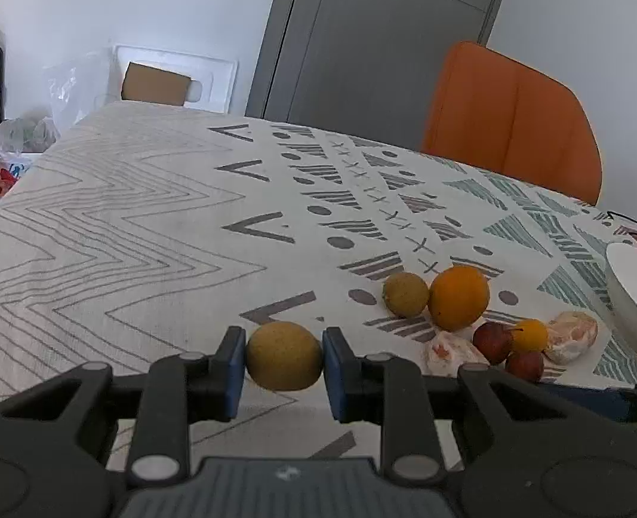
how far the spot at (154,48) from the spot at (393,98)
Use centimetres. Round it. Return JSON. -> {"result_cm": 95}
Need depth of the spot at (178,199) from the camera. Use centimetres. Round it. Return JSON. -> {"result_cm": 29}
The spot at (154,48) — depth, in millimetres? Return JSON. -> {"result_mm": 1401}
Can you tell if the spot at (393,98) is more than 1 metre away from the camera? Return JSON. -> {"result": true}
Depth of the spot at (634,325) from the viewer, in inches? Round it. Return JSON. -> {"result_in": 11}
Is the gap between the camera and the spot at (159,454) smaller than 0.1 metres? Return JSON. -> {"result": true}
